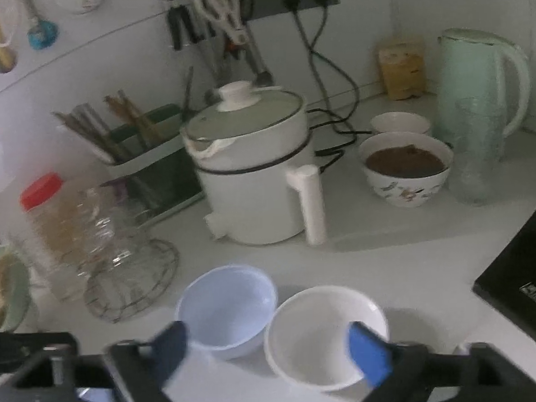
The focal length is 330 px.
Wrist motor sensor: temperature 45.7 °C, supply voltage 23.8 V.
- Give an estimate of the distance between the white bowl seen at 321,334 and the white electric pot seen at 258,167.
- around 20.8 centimetres
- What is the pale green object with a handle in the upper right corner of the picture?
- It is a pale green kettle or pitcher.
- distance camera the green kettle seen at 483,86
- around 42.9 centimetres
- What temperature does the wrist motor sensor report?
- The wrist motor sensor reports a temperature of 45.7 °C.
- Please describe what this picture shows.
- The picture shows a white kitchen counter holding various bowls, containers and appliances, with parts of a gripper visible along the bottom edge.
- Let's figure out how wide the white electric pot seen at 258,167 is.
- around 15.5 centimetres
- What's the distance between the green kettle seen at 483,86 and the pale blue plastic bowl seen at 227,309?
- around 54.6 centimetres
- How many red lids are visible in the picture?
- There is one red lid visible.
